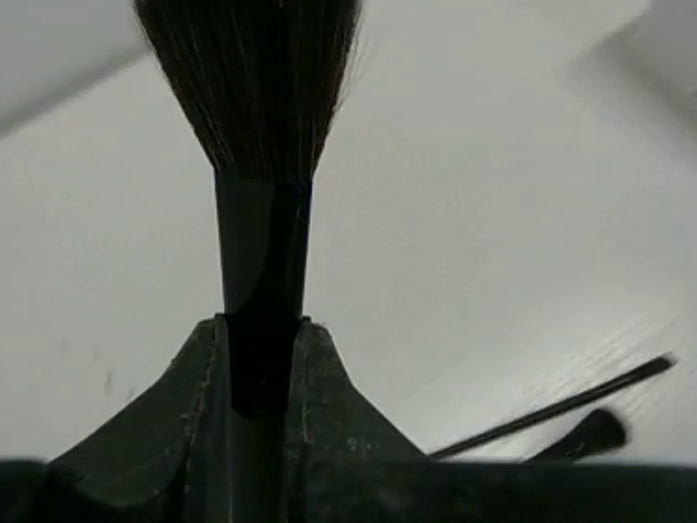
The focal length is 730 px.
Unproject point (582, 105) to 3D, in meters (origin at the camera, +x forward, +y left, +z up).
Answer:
(0.542, -0.170, 0.114)

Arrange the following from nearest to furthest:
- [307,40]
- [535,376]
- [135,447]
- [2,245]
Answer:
[135,447] < [307,40] < [535,376] < [2,245]

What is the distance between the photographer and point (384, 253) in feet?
1.619

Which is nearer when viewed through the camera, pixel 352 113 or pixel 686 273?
pixel 686 273

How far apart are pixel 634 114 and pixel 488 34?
0.124 metres

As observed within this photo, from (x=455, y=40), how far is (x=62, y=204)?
0.319 meters

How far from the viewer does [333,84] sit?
12.5 cm

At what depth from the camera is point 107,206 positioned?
0.507 meters

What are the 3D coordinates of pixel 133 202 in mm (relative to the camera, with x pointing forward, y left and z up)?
(508, 152, 42)

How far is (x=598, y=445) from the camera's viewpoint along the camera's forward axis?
43.8cm

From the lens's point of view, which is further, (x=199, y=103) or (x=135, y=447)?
(x=199, y=103)

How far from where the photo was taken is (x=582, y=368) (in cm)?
46.3

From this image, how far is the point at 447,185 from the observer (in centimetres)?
51.5

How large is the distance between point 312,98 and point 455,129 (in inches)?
16.73

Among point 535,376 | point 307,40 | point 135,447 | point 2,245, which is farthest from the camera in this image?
point 2,245

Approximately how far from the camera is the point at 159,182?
51.5 centimetres

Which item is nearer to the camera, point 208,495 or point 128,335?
point 208,495

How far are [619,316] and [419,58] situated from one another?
0.238m

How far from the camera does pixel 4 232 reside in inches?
19.62

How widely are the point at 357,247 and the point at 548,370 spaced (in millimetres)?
144

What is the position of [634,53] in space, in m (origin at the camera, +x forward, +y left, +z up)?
(0.561, -0.215, 0.158)

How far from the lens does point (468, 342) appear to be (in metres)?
0.469

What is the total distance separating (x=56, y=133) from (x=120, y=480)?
1.687 ft
